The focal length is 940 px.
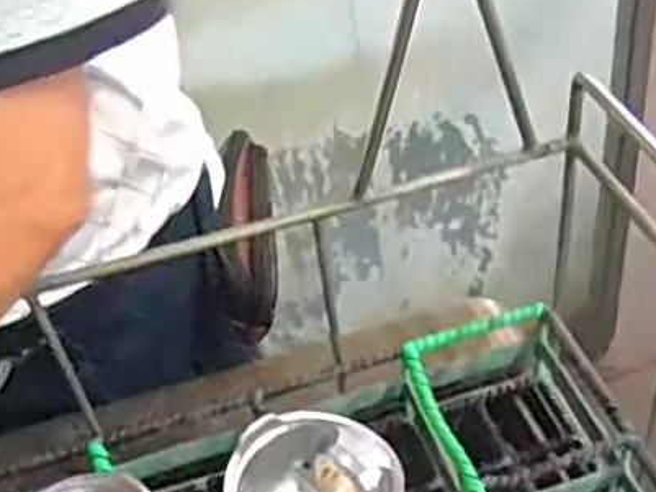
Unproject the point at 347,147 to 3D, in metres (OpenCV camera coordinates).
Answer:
(0.032, -0.132, 1.325)

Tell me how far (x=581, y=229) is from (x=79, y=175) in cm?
116.1

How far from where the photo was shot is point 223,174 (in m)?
0.838

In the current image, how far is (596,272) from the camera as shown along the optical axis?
160.5cm

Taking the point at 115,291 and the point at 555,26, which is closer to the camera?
the point at 115,291

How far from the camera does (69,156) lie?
55.4cm

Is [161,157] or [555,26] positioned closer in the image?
[161,157]

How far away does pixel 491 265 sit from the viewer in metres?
1.515

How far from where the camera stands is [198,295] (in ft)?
2.664

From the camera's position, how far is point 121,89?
0.670 m

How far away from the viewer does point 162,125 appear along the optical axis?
711 mm

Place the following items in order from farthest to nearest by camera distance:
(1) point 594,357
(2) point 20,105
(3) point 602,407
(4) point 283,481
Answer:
(1) point 594,357, (3) point 602,407, (4) point 283,481, (2) point 20,105

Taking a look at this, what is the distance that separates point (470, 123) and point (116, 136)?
2.453 ft

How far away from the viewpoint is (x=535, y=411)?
862 millimetres

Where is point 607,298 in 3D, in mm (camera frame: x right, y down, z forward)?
(496, 93, 1613)

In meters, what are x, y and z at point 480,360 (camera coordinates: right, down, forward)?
(0.138, 0.103, 0.823)

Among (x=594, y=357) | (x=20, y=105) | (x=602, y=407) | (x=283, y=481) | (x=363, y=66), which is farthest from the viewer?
(x=594, y=357)

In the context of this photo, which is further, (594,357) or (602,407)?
(594,357)

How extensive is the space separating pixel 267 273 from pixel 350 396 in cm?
13.3

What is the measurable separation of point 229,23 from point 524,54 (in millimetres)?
425

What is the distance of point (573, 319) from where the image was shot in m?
1.610

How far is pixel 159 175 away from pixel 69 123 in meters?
0.192

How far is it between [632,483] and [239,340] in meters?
0.366
